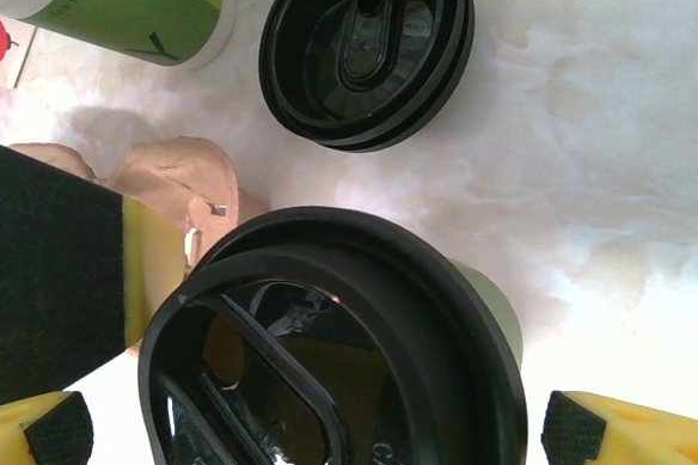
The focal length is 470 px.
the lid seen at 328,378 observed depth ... 9cm
